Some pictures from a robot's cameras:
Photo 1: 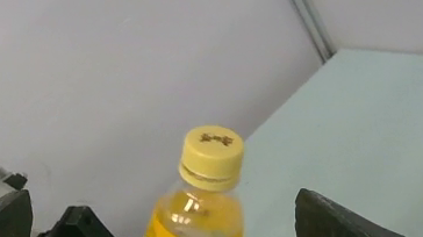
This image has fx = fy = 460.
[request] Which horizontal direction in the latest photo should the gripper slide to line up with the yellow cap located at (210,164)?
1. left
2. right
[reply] 2
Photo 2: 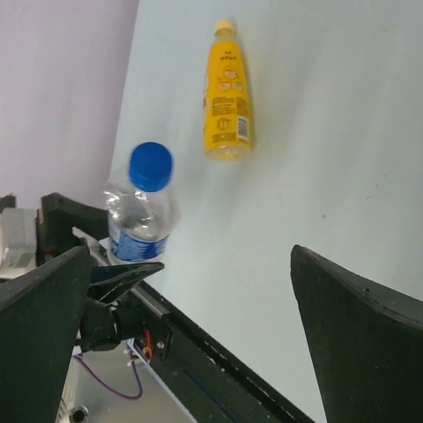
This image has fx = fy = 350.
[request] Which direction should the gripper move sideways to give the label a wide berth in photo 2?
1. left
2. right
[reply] 2
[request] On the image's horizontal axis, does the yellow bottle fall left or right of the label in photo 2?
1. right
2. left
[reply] 1
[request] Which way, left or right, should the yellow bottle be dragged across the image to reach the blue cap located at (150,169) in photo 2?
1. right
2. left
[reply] 2
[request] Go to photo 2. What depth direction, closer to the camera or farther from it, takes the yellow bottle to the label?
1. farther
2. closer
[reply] 2
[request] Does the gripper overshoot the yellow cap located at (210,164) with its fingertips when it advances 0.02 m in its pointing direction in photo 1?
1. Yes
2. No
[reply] 2
